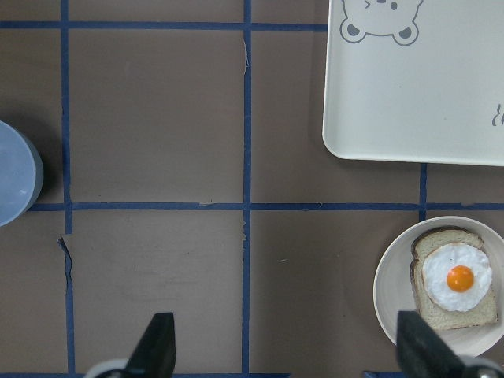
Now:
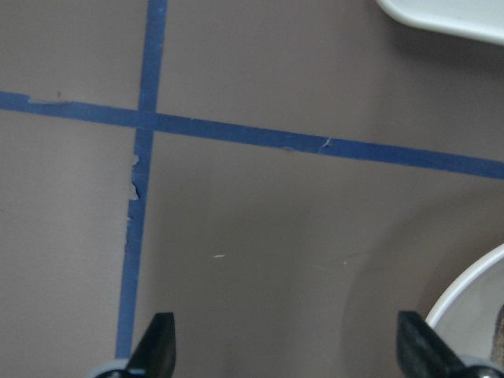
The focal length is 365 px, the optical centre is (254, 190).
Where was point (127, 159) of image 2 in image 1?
[240, 223]
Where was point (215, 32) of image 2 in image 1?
[271, 169]
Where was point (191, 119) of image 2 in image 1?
[265, 203]
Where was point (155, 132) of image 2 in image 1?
[251, 211]
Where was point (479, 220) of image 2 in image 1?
[391, 228]
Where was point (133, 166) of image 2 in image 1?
[243, 226]
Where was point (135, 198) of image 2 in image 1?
[245, 239]
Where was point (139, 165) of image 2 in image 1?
[246, 225]
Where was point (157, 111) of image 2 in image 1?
[251, 202]
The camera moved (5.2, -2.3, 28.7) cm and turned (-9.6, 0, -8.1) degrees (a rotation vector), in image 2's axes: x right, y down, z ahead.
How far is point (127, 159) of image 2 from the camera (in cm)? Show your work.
Match in image 1: (240, 223)
Lens distortion: small
Without the rotation = (240, 223) rotated by (9.6, 0, 8.1) degrees = (240, 160)
Parallax in x = 240 − 127 = 113 px
Pixels from centre = 240 − 254 = -14 px
Depth = (focal length × move right − pixels from centre × move ahead) ÷ parallax = (365 × 5.2 − (-14) × 28.7) ÷ 113 = (1898 − (-401.8)) ÷ 113 = 2299.8 ÷ 113 = 20.4 cm
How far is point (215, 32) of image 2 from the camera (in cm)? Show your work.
Match in image 1: (271, 169)
Lens distortion: small
Without the rotation = (271, 169) rotated by (9.6, 0, 8.1) degrees = (279, 109)
Parallax in y = 109 − 32 = 77 px
Pixels from centre = 109 − 190 = -81 px
Depth = (focal length × move down − pixels from centre × move ahead) ÷ parallax = (365 × (-2.3) − (-81) × 28.7) ÷ 77 = (-839.5 − (-2324.7)) ÷ 77 = 1485.2 ÷ 77 = 19.3 cm
